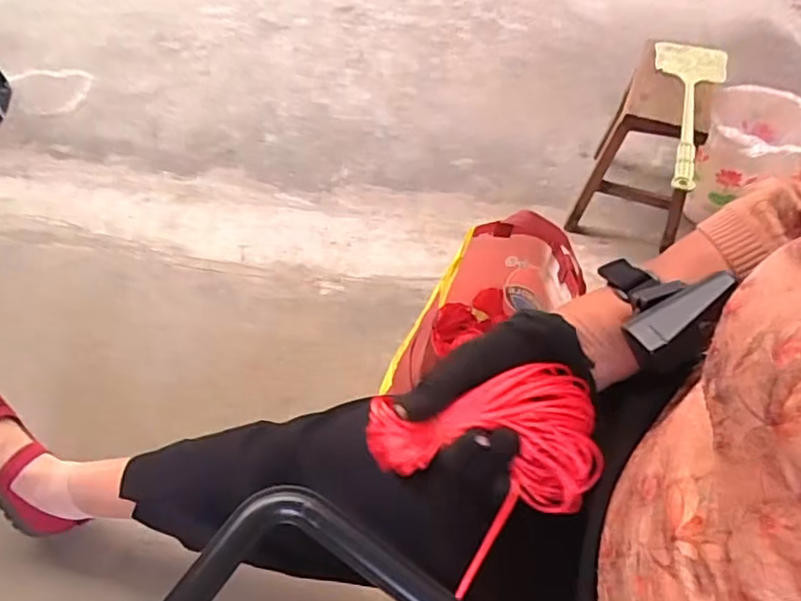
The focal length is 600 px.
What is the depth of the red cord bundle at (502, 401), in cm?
35.9
